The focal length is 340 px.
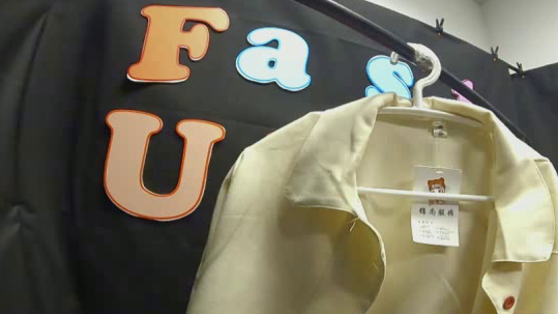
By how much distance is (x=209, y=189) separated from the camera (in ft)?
2.89

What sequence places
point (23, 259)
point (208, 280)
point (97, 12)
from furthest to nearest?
point (97, 12)
point (23, 259)
point (208, 280)

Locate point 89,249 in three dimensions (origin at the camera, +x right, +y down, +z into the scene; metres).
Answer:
(-0.541, 0.291, 0.799)

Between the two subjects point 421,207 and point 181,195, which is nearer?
point 421,207

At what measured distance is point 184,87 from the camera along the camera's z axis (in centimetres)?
90.6

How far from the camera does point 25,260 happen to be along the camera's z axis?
0.68 metres

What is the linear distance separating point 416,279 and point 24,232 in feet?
3.14

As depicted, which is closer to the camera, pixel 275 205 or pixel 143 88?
pixel 275 205

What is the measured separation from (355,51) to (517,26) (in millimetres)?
1517

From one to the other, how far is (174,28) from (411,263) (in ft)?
3.17

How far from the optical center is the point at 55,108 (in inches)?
32.20

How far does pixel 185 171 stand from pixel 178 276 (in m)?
0.33

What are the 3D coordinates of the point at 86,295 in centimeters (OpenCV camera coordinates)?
(-57.1, 45.7, 77.8)

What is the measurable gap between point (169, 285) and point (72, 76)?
0.77 metres

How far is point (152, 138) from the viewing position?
0.88 m

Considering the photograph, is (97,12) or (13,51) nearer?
(13,51)

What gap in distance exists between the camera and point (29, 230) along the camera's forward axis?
0.72 metres

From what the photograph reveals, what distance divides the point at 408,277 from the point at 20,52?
112.2 centimetres

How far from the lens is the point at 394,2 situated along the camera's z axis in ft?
5.06

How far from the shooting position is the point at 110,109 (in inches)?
34.06

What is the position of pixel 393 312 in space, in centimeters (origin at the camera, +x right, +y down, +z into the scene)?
(11.0, 16.6, 26.9)

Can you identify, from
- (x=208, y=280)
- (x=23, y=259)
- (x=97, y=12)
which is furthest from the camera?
(x=97, y=12)

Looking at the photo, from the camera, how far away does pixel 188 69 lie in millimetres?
912
